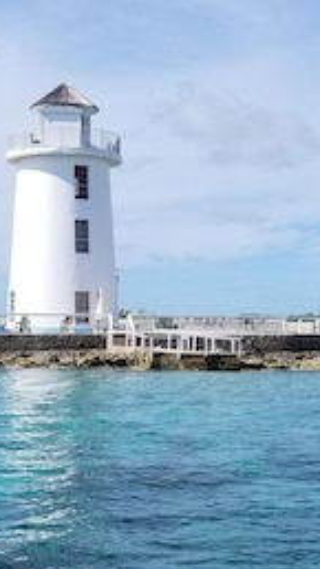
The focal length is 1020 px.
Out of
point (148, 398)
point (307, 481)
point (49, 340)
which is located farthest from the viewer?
point (49, 340)

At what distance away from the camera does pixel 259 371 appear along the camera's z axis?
39745 millimetres

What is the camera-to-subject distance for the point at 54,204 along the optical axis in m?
43.6

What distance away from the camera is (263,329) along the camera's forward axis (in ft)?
147

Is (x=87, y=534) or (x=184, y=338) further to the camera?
(x=184, y=338)

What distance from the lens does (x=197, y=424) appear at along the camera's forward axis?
68.7ft

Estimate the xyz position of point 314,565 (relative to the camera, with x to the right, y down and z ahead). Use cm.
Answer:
(140, 255, 913)

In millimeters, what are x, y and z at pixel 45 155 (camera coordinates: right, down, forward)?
(-4862, -5418, 43752)

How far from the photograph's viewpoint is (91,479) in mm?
13860

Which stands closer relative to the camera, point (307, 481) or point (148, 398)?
point (307, 481)

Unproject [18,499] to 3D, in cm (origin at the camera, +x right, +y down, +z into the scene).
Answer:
(-173, 263, 1230)

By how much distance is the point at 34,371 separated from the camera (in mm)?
37609

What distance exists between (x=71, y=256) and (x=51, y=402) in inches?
727

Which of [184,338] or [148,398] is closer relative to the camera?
[148,398]

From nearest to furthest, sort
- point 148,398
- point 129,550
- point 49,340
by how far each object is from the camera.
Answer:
1. point 129,550
2. point 148,398
3. point 49,340

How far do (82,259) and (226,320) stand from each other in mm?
6833

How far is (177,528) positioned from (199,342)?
3168 cm

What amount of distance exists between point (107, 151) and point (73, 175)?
1793 millimetres

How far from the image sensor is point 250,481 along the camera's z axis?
14.0m

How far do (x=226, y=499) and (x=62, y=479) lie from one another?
2.55 m

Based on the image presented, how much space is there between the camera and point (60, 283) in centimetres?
4374

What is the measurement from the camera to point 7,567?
8.91m

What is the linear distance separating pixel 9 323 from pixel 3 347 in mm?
2612
